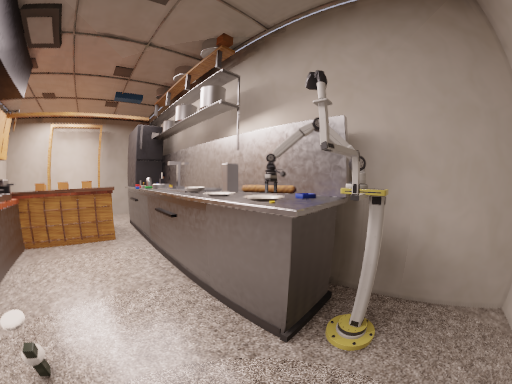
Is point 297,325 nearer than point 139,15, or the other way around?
point 297,325

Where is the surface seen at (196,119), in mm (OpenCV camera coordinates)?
(-881, -1074, 2706)

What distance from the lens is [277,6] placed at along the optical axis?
160.2 cm

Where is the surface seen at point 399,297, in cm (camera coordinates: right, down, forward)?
(132.6, 97.5, 130.4)

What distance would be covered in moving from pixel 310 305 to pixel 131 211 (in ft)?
14.012

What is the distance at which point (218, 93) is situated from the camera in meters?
2.272

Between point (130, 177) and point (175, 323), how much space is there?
3911 mm

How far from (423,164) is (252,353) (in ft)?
6.118

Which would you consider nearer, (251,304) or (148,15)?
(251,304)

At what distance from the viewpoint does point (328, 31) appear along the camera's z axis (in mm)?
1600

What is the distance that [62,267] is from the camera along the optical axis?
151.7 cm

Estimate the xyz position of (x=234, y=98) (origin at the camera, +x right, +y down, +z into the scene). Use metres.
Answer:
(-0.319, -1.388, 2.703)

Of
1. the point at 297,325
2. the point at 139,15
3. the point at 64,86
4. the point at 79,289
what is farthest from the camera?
the point at 64,86

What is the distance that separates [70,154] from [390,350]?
7.403 m

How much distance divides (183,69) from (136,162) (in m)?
2.084

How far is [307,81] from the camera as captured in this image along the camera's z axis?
710mm

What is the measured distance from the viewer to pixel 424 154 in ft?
3.859

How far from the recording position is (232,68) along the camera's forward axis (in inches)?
106.91

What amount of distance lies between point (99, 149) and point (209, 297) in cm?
535.7

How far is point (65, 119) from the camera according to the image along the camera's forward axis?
143.54 inches

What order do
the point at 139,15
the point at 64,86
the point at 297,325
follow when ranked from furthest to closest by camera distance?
the point at 64,86 > the point at 139,15 > the point at 297,325

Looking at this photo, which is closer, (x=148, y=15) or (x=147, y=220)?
(x=148, y=15)

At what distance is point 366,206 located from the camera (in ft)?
5.153
